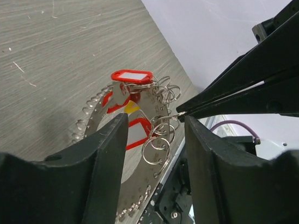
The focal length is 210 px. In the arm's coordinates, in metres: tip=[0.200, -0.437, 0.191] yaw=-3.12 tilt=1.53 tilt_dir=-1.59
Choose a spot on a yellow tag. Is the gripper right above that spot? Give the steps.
Yellow tag: pixel (131, 107)
Where the gripper would land: (155, 118)
Error right in the picture ≈ 0.010 m (measured parallel to the ground, though from here the point appears left of the landing spot)
Error up in the picture ≈ 0.031 m
Picture right, in the arm's axes = (cos(yaw), sin(yaw)) = (cos(-3.12), sin(-3.12)) = (-1.000, -0.022)
Picture up, in the arm's axes = (-sin(yaw), cos(yaw)) = (0.022, -1.000)
Move = error right × picture right + error up × picture up = 0.010 × (-1.000, -0.022) + 0.031 × (0.022, -1.000) = (-0.009, -0.031) m
Target = tip + move = (0.200, -0.437) + (-0.009, -0.031) = (0.191, -0.468) m
Length of the move = √((-0.009)² + (-0.031)²) = 0.032 m
Lined up (within 0.02 m)? 0.032 ≥ 0.02, so no
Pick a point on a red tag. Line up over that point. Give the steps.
Red tag: pixel (132, 75)
Where the gripper would land: (155, 118)
Error right in the picture ≈ -0.001 m
Error up in the picture ≈ 0.058 m
Picture right, in the arm's axes = (cos(yaw), sin(yaw)) = (cos(-3.12), sin(-3.12)) = (-1.000, -0.022)
Picture up, in the arm's axes = (-sin(yaw), cos(yaw)) = (0.022, -1.000)
Move = error right × picture right + error up × picture up = -0.001 × (-1.000, -0.022) + 0.058 × (0.022, -1.000) = (0.002, -0.058) m
Target = tip + move = (0.200, -0.437) + (0.002, -0.058) = (0.202, -0.495) m
Length of the move = √(0.002² + (-0.058)²) = 0.058 m
Lined up before moving (within 0.02 m)? 0.058 ≥ 0.02, so no
